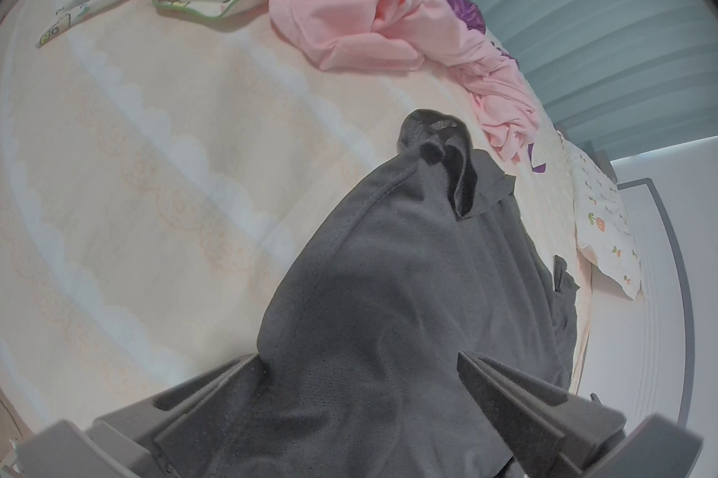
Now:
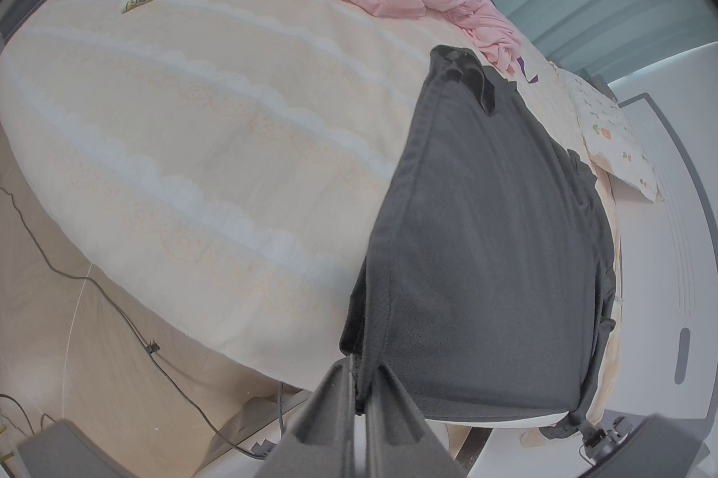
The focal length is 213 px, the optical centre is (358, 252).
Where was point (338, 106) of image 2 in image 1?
[166, 302]
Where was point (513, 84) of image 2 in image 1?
[512, 180]
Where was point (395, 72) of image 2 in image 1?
[305, 200]
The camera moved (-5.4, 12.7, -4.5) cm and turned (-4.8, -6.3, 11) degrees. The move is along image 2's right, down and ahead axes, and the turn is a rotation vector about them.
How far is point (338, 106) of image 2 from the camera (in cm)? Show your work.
Same point in image 1: (166, 302)
Lens distortion: too large to triangulate
Estimated depth ≈ 12.5 cm
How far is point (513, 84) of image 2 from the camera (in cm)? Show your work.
Same point in image 1: (512, 180)
Lens distortion: too large to triangulate
Estimated depth ≈ 23.1 cm
